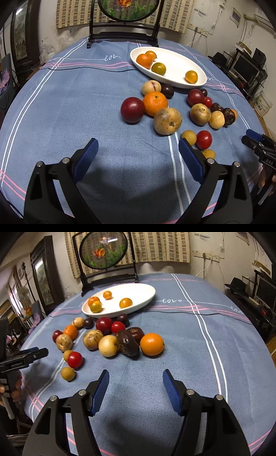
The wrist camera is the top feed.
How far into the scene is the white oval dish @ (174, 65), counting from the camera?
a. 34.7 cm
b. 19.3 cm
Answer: a.
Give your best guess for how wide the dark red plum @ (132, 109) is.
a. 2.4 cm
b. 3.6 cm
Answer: b.
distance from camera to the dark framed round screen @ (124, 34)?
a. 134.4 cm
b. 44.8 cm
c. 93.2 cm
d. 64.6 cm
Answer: b.
